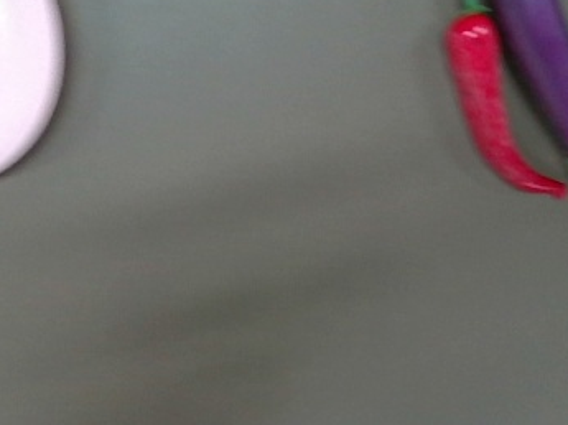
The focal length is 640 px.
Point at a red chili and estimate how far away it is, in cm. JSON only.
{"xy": [473, 40], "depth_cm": 42.1}
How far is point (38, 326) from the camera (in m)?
0.50
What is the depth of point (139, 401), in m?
0.53
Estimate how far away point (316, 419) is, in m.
0.55
